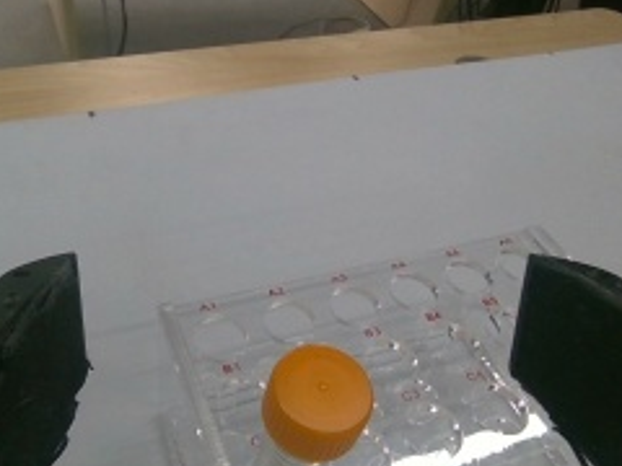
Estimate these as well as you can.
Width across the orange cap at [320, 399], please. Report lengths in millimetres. 20mm
